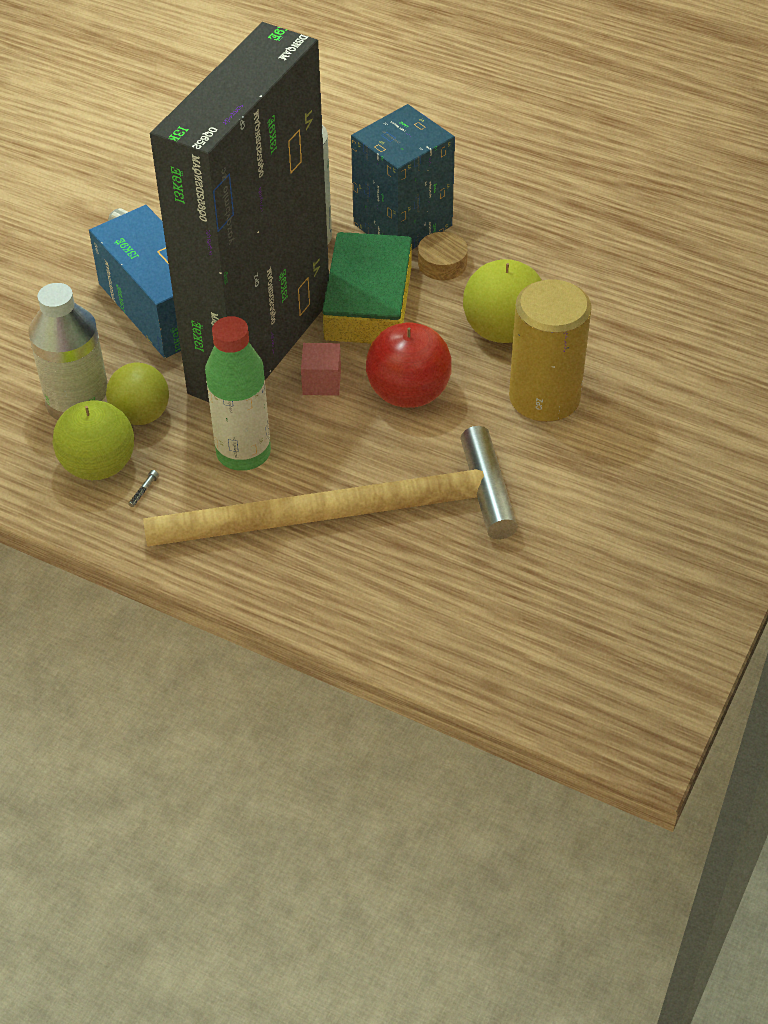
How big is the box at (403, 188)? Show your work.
True span ~ 12.4 cm
Edge pixels: (403, 107), (403, 235)
Span in pixels = 235 - 107 = 128 px
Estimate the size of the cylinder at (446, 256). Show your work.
True span ~ 4.7 cm
Edge pixels: (418, 256), (466, 256)
Span in pixels = 466 - 418 = 48 px
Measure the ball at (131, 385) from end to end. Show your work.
True span ~ 5.6 cm
Edge pixels: (115, 371), (162, 412)
Span in pixels = sqrt((162 - 115)**2 + (412 - 371)**2) = 62 px
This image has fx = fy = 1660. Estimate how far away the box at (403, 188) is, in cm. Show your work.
Depth = focal length * true span / span in pixels = 1660 * 12.4 / 128 = 160.8 cm
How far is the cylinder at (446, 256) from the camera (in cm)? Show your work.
Depth = focal length * true span / span in pixels = 1660 * 4.7 / 48 = 162.5 cm
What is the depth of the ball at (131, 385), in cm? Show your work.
Depth = focal length * true span / span in pixels = 1660 * 5.6 / 62 = 149.9 cm
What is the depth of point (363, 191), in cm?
165.0
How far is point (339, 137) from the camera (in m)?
1.790
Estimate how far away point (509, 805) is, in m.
1.985
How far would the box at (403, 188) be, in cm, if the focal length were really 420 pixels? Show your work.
Depth = focal length * true span / span in pixels = 420 * 12.4 / 128 = 40.7 cm
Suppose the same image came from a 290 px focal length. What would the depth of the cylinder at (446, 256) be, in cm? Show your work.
Depth = focal length * true span / span in pixels = 290 * 4.7 / 48 = 28.4 cm
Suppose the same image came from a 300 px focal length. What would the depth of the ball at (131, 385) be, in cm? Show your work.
Depth = focal length * true span / span in pixels = 300 * 5.6 / 62 = 27.1 cm
